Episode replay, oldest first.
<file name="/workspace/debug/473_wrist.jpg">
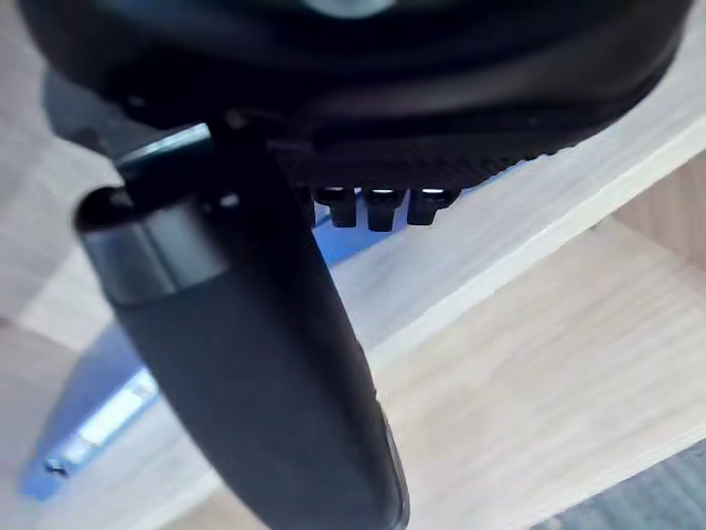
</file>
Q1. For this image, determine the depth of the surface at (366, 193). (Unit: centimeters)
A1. 11.4

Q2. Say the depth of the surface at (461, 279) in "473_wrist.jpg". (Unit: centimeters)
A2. 17.5

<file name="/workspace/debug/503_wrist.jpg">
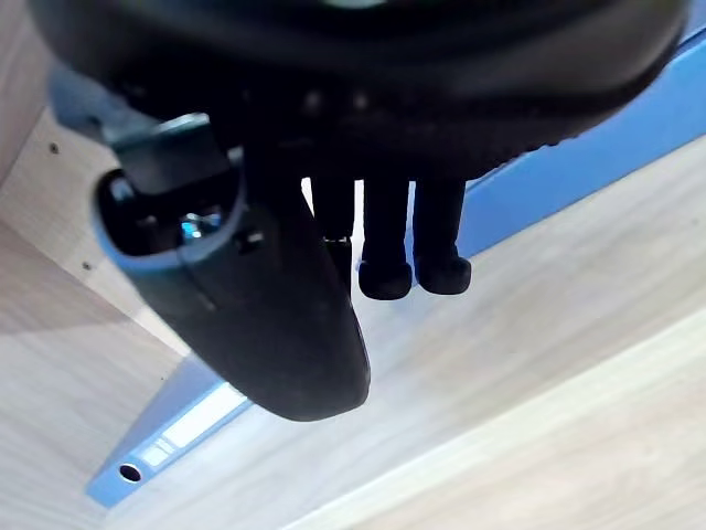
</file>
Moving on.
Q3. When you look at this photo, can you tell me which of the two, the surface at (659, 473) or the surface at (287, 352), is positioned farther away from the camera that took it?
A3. surface at (659, 473)

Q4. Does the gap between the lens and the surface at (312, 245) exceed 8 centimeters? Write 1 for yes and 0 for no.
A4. 0

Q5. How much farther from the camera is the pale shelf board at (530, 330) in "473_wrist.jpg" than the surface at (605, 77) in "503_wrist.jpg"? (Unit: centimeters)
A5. 48.4

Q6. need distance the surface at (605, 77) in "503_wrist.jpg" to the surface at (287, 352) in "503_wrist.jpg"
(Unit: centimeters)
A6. 6.7

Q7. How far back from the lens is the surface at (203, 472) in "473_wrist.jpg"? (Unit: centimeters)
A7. 21.0

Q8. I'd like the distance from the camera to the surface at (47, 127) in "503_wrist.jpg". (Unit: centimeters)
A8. 37.0

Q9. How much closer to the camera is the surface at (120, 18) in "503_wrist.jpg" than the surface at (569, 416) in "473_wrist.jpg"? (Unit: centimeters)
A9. 40.9

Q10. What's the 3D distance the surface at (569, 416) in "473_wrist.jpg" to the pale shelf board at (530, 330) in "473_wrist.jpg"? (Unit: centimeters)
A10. 13.1

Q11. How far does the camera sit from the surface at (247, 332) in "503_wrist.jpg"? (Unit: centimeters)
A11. 6.0

